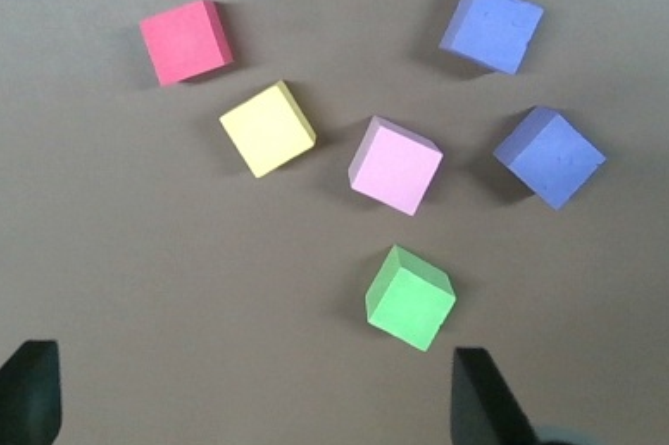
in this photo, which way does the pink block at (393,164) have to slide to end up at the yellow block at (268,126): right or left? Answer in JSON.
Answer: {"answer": "left"}
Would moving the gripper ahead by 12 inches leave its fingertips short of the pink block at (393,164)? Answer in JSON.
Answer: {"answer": true}
